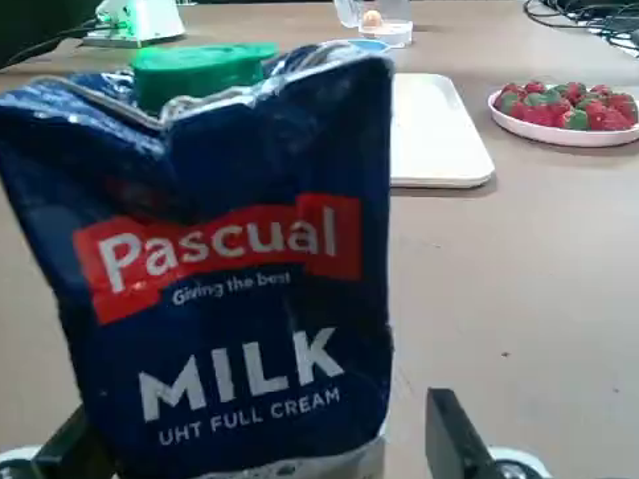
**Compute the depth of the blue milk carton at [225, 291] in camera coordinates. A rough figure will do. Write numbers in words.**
Ten centimetres

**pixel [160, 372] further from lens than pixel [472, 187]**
Nope

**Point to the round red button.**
Not in frame

